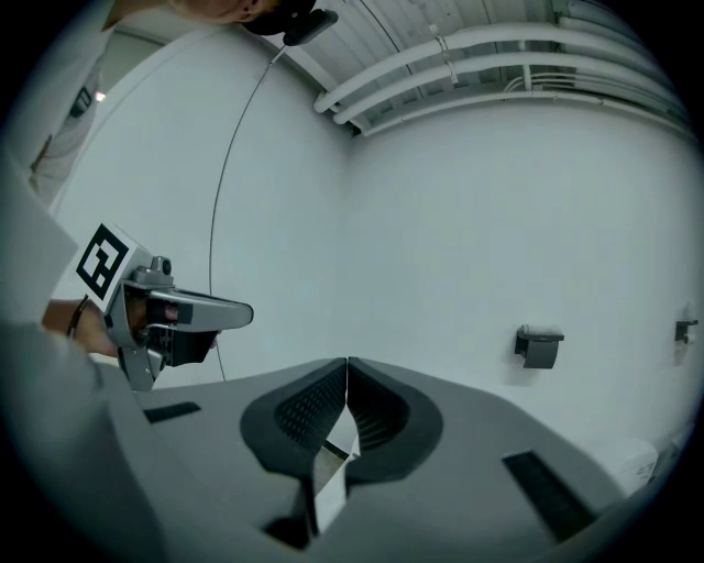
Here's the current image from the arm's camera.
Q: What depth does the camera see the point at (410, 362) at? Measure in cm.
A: 74.7
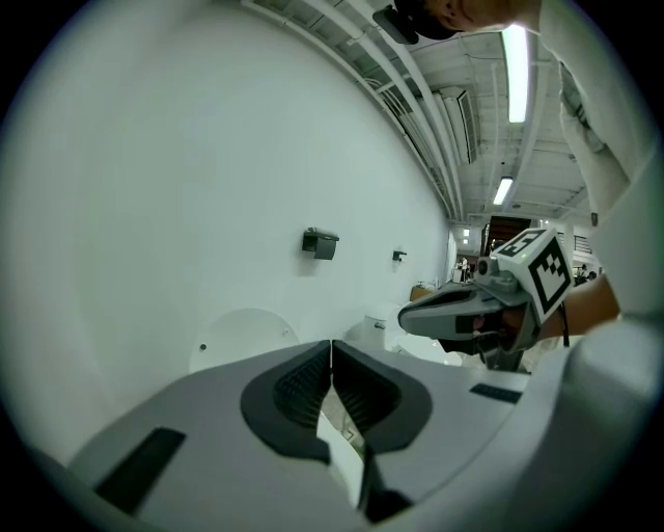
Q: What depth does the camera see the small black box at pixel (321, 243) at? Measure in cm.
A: 76.4
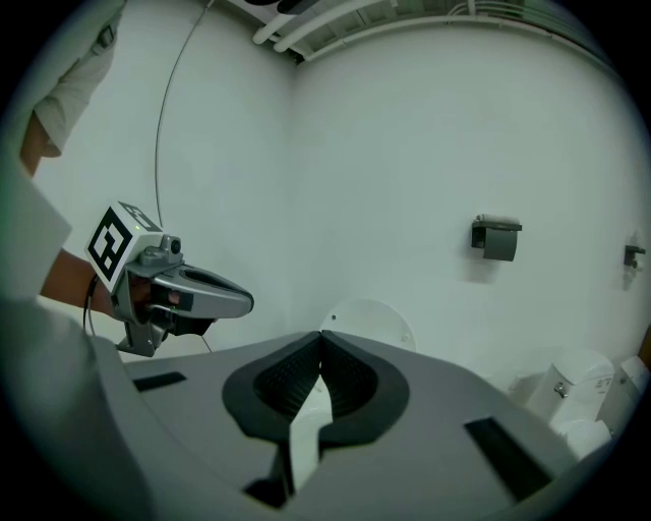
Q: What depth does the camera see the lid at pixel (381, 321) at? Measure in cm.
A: 44.0
